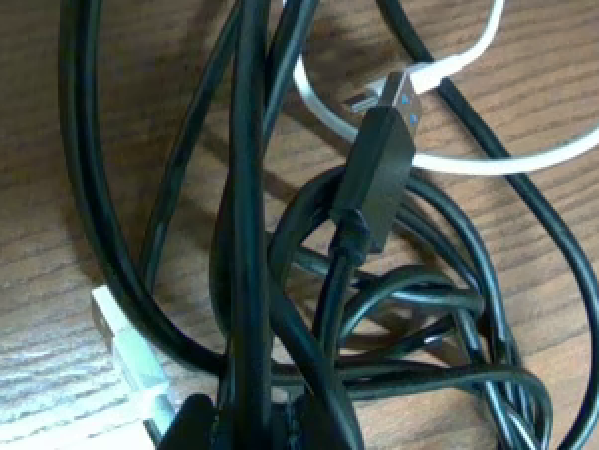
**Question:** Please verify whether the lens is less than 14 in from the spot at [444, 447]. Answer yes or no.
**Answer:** yes

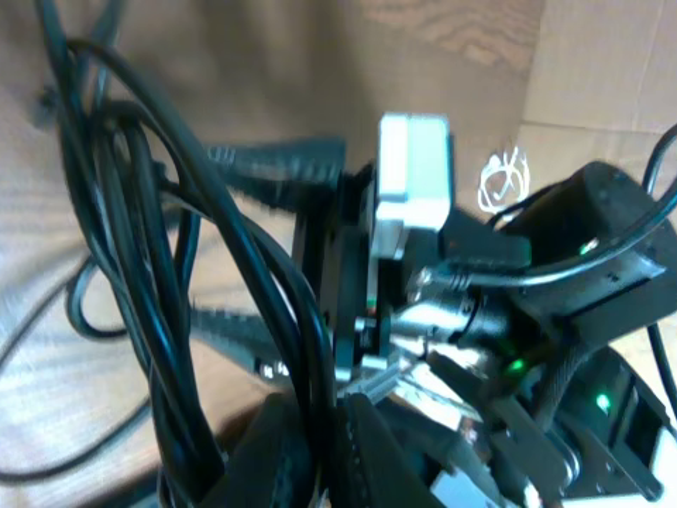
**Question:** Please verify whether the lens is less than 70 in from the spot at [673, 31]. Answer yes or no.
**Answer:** yes

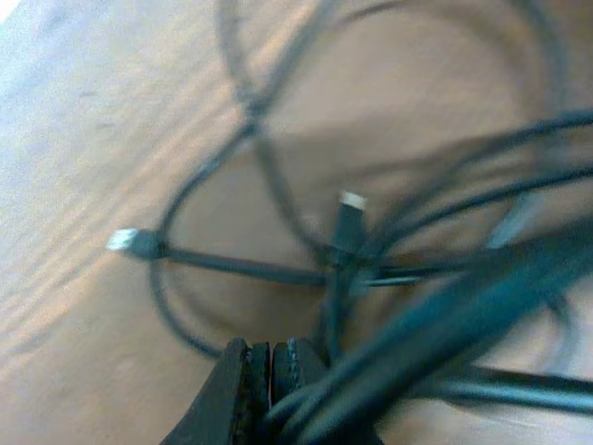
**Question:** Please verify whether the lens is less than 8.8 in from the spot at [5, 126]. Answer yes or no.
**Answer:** no

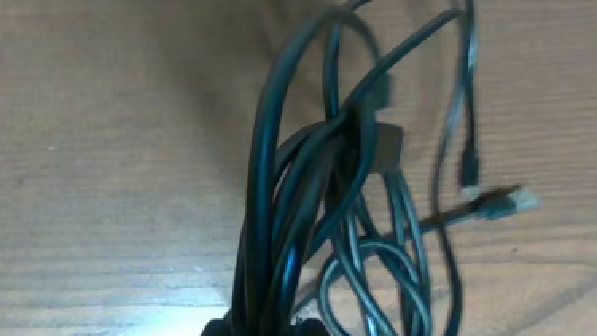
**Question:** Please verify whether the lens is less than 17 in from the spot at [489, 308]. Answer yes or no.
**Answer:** yes

